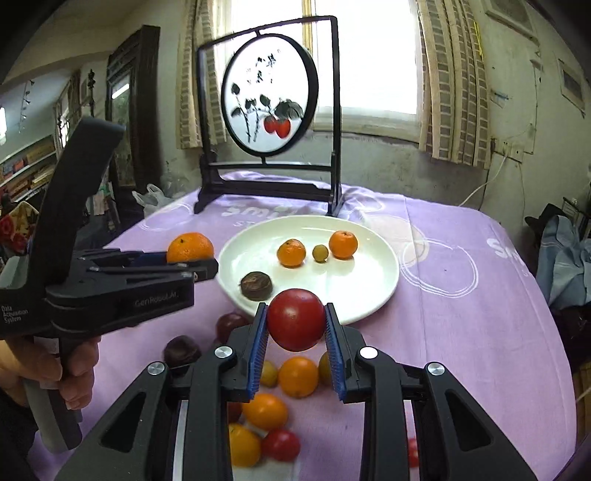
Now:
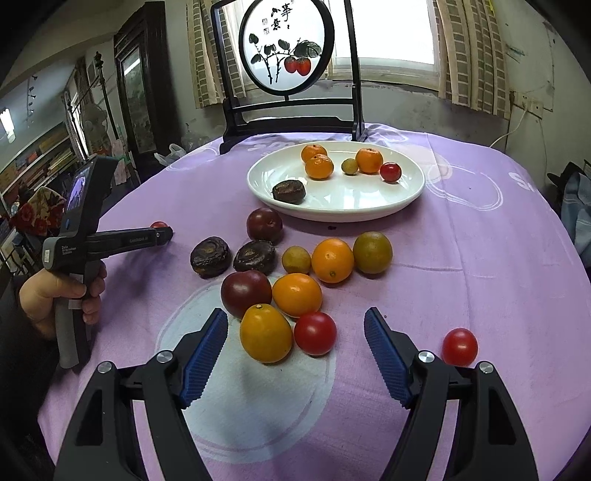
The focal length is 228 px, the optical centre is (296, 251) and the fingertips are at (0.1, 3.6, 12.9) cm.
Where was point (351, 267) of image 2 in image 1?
[316, 382]
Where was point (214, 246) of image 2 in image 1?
[185, 347]
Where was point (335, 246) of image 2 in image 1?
[301, 365]
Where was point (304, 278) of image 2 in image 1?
[270, 400]
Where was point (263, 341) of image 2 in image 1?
[234, 456]
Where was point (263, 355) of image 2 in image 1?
[236, 465]
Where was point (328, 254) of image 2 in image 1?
[293, 374]
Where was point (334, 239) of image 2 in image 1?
[300, 358]
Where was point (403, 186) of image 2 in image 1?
[376, 279]
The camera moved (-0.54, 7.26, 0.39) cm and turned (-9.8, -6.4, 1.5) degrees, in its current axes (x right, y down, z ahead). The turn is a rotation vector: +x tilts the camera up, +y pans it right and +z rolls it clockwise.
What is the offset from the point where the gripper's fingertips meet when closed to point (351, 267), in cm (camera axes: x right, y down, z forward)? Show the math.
Same point in image 1: (316, 382)
Lens distortion: too large to triangulate
Depth by eye ≈ 18.9 cm
Right of the camera = (x - centre x) * depth / focal length = (351 - 296) * 18.9 / 228 = 4.6 cm
Down from the camera = (y - centre y) * depth / focal length = (267 - 251) * 18.9 / 228 = 1.3 cm
Offset = (right, down, depth) - fingertips = (4.6, 1.3, 18.9) - (0.1, 3.6, 12.9) = (4.5, -2.3, 6.0) cm
If I closed now, would that point be between the fingertips? no
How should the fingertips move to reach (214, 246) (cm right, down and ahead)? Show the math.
Same point in image 1: (185, 347)
Lens distortion: too large to triangulate
Depth by eye ≈ 22.7 cm
Right of the camera ≈ -8.5 cm
Down from the camera ≈ -0.6 cm
Offset = (right, down, depth) - fingertips = (-8.5, -0.6, 22.7) - (0.1, 3.6, 12.9) = (-8.6, -4.2, 9.8) cm
If I closed now, would that point be between the fingertips? no
